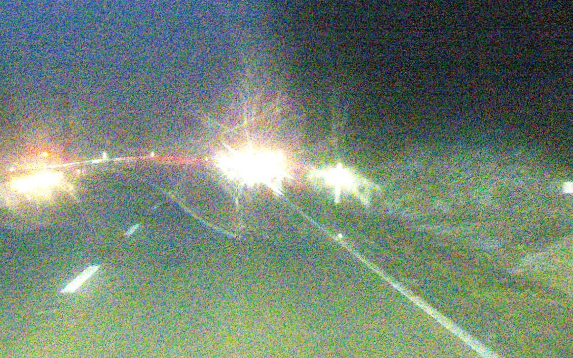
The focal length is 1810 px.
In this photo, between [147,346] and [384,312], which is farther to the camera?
[384,312]

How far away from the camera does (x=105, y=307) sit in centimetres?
1709

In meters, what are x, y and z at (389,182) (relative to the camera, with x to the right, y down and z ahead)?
(2.46, 0.09, 43.09)

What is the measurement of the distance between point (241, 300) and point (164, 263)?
16.0 feet

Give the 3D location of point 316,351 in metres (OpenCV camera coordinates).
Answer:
(0.21, 1.22, 12.86)

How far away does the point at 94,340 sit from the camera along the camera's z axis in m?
13.8

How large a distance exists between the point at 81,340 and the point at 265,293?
502 cm

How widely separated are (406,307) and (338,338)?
8.95 feet

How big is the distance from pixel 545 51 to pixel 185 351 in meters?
25.4

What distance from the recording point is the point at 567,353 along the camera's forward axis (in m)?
12.2

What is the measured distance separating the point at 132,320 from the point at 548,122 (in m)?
22.7

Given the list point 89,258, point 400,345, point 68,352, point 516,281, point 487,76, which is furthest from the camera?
point 487,76

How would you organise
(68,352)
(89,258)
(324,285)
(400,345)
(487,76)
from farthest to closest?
(487,76) → (89,258) → (324,285) → (400,345) → (68,352)

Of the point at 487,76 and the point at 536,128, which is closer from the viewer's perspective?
the point at 536,128

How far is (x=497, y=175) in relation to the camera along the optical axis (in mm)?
36029

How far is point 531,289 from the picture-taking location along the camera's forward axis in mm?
17528

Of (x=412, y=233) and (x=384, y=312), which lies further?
(x=412, y=233)

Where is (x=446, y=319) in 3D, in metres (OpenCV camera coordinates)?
(1.42, 1.23, 16.03)

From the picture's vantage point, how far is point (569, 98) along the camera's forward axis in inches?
1337

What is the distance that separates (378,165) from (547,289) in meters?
26.3

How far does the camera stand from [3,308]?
1642 cm

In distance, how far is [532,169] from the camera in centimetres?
3513

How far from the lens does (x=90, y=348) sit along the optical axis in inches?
523
